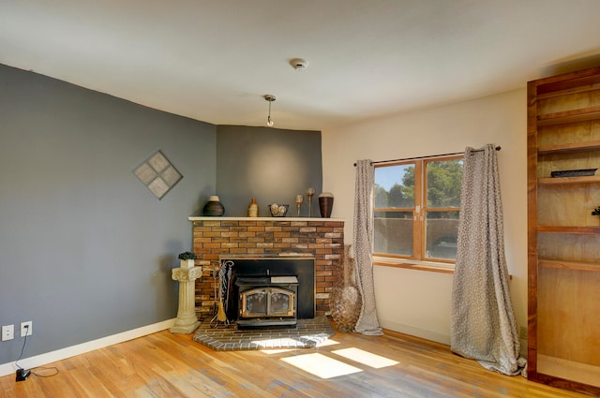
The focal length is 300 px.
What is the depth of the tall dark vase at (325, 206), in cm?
394.3
